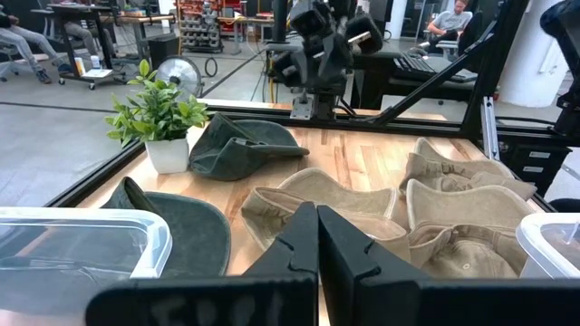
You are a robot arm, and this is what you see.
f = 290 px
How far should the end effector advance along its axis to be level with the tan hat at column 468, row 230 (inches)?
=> approximately 8.4 in
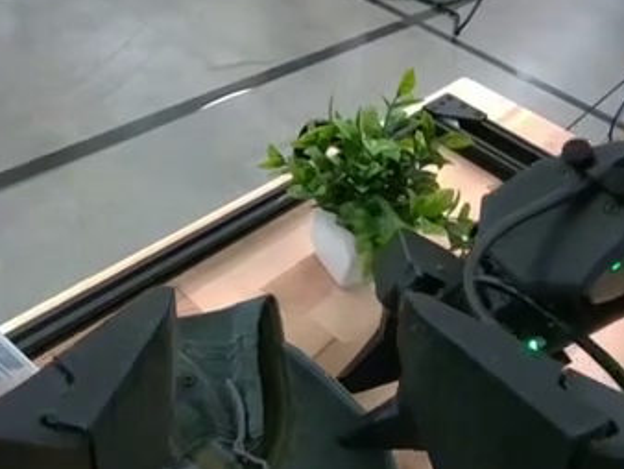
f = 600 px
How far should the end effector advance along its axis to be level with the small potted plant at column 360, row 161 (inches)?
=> approximately 13.7 in
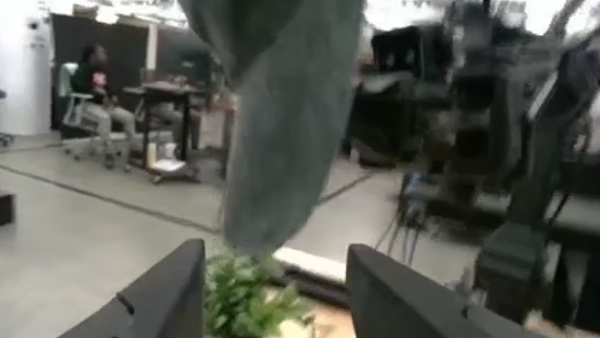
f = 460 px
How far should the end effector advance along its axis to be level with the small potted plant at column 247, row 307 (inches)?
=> approximately 12.3 in
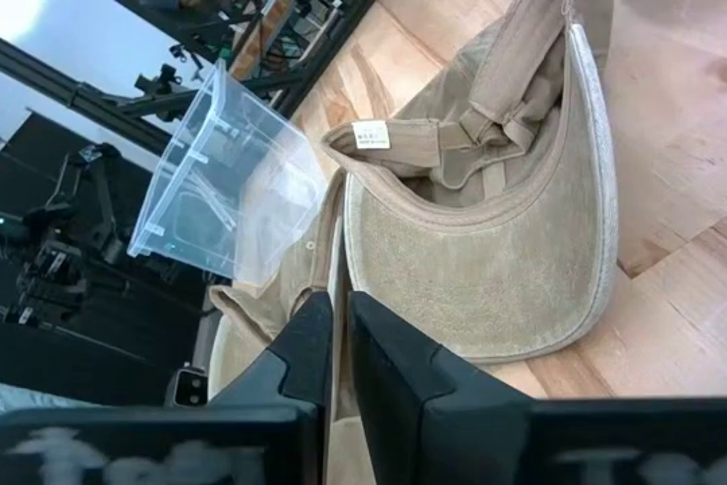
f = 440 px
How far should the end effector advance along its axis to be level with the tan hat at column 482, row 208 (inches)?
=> approximately 6.3 in
